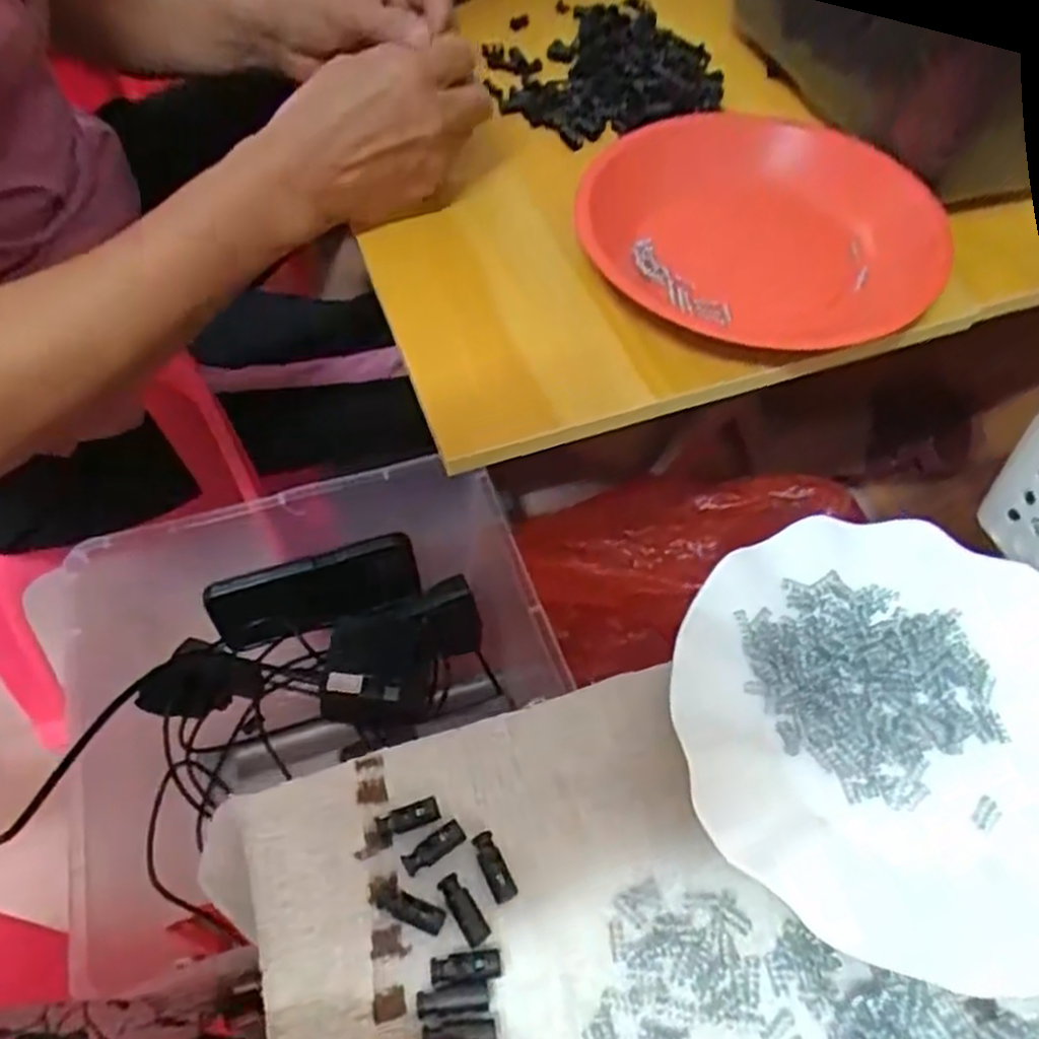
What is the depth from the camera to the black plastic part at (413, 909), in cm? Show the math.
Edge pixels: (372, 894), (441, 929)
Actual size across the view ≈ 2.8 cm
Apparent size = √((441 - 372)² + (929 - 894)²) = 77 px
Focal length ≈ 790 px
Depth = focal length × actual size / apparent size = 790 × 2.8 / 77 = 28.7 cm
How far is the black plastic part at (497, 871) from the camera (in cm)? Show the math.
Edge pixels: (479, 834), (509, 901)
Actual size across the view ≈ 2.7 cm
Apparent size = √((509 - 479)² + (901 - 834)²) = 73 px
Depth = focal length × actual size / apparent size = 790 × 2.7 / 73 = 29.2 cm
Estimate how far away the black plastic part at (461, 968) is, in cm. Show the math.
Edge pixels: (430, 972), (501, 962)
Actual size across the view ≈ 2.5 cm
Apparent size = √((501 - 430)² + (972 - 962)²) = 72 px
Depth = focal length × actual size / apparent size = 790 × 2.5 / 72 = 27.4 cm
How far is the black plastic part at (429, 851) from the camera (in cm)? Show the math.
Edge pixels: (405, 870), (461, 827)
Actual size across the view ≈ 2.6 cm
Apparent size = √((461 - 405)² + (870 - 827)²) = 71 px
Depth = focal length × actual size / apparent size = 790 × 2.6 / 71 = 28.9 cm
